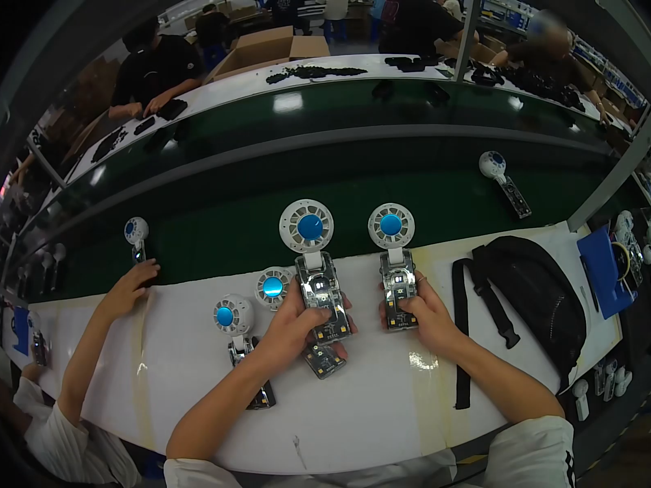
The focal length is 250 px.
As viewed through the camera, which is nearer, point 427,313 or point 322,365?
point 427,313

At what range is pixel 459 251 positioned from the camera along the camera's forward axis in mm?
375

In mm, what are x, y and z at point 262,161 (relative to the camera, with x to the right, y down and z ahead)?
(-178, -231, 661)

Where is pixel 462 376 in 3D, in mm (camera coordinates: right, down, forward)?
(199, 196, 289)

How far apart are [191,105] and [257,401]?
3.424 feet

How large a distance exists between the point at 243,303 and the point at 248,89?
82.6cm

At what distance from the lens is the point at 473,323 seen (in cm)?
32.3

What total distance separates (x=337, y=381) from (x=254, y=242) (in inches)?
17.28

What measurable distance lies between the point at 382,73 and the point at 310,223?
31.98 inches

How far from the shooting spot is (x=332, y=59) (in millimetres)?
883

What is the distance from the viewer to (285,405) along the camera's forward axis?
0.299 m

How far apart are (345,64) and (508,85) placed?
768mm

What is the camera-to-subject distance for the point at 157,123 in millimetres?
784

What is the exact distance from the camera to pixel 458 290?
1.157 ft

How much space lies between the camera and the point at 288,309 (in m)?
0.267

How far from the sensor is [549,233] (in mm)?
379

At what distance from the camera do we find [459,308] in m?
0.339

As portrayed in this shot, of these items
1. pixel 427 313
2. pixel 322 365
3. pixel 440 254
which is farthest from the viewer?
pixel 440 254

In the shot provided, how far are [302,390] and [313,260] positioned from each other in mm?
188

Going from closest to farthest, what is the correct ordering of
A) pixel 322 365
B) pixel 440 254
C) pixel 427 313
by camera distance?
pixel 427 313, pixel 322 365, pixel 440 254

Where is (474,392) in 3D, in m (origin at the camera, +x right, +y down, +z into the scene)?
(0.218, 0.222, 0.274)
